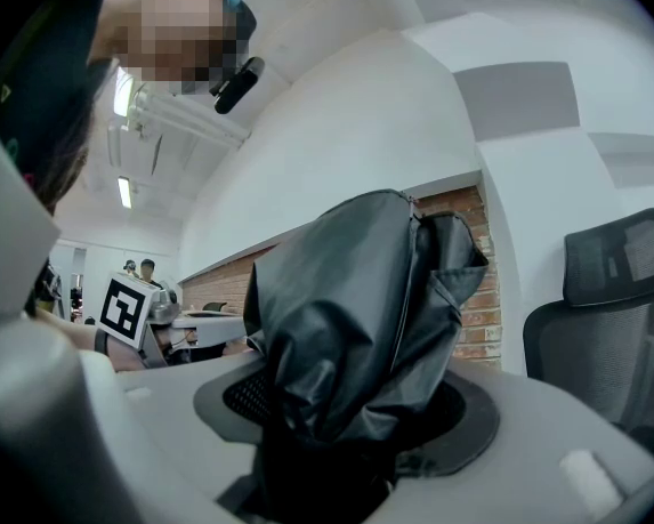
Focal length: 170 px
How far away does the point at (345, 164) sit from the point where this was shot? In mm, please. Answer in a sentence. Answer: The camera sees the point at (345, 164) at a depth of 685mm.
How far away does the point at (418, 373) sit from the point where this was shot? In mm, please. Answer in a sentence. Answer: The camera sees the point at (418, 373) at a depth of 62mm.
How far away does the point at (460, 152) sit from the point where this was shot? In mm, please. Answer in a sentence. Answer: The camera sees the point at (460, 152) at a depth of 400mm.
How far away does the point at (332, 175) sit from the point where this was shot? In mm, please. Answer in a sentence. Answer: The camera sees the point at (332, 175) at a depth of 726mm.
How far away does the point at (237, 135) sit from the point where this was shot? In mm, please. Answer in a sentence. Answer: The camera sees the point at (237, 135) at a depth of 1516mm.
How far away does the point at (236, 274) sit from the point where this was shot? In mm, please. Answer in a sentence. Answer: The camera sees the point at (236, 274) at a depth of 1555mm.
